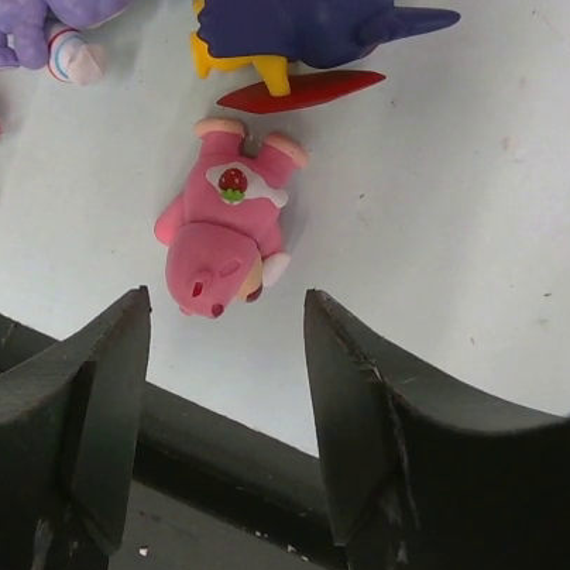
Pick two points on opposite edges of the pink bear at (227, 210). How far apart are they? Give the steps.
Actual span ≈ 6.4 cm
Edge pixels: (208, 316), (243, 125)
Apparent span = √((243 − 208)² + (316 − 125)²) = 194 px
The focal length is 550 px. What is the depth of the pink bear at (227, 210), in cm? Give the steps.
Distance from the camera = focal length × actual span ÷ apparent span = 550 × 6.4 ÷ 194 = 18.1 cm
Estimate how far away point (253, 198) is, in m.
0.172
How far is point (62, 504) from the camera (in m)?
0.074
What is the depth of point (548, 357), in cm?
19.6
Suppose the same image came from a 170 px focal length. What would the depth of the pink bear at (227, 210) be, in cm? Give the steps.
Distance from the camera = focal length × actual span ÷ apparent span = 170 × 6.4 ÷ 194 = 5.6 cm
